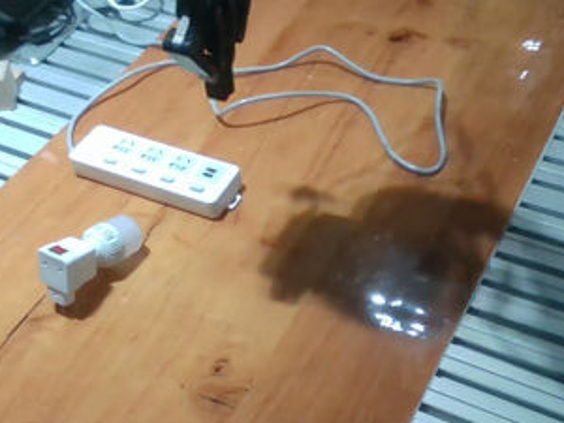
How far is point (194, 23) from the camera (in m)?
0.744
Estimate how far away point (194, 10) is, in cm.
73.6
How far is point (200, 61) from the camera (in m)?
0.763
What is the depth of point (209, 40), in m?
0.783
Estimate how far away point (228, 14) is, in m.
0.783
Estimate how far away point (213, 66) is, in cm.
79.4
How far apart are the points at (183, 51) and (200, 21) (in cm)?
3.2
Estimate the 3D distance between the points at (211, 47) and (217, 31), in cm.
1.9
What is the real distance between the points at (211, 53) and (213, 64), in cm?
1.2
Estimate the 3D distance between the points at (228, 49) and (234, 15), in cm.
3.7
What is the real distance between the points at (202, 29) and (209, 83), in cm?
6.5
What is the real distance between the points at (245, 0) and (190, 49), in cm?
10.1
